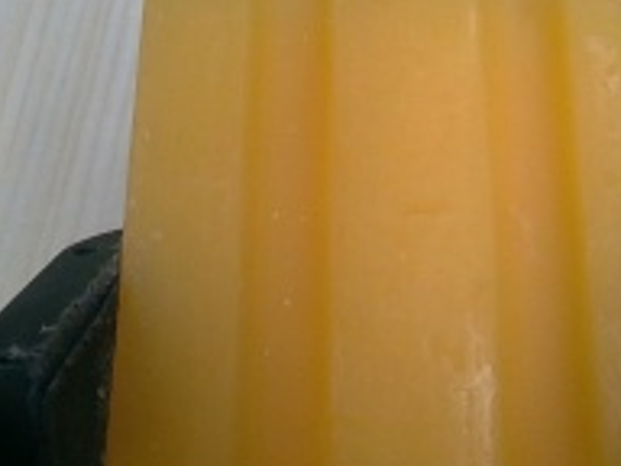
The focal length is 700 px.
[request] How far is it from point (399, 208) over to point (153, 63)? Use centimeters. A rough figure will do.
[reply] I get 3 centimeters.
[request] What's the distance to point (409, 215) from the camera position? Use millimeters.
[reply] It's about 78 millimeters away.
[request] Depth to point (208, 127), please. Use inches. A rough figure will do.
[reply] Roughly 3 inches.
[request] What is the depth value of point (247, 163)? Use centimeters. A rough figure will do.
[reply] The depth is 8 centimeters.
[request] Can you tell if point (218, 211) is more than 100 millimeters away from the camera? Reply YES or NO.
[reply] NO
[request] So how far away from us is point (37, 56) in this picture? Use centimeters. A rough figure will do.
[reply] It's 23 centimeters away.
